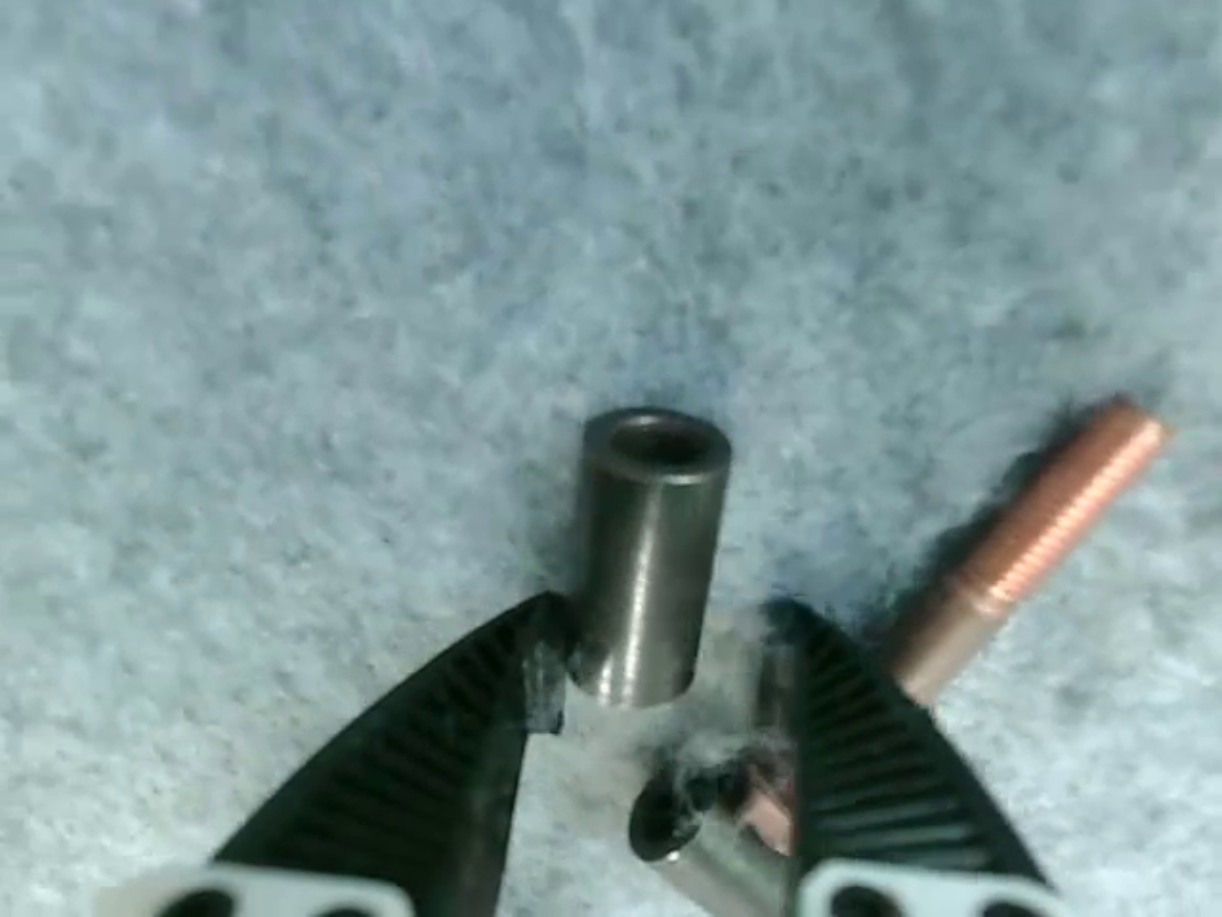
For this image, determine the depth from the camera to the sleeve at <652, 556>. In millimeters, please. Depth: 99 millimeters.
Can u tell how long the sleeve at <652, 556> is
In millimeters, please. Probably 38 millimeters.
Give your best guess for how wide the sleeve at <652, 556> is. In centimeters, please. About 1.6 centimeters.
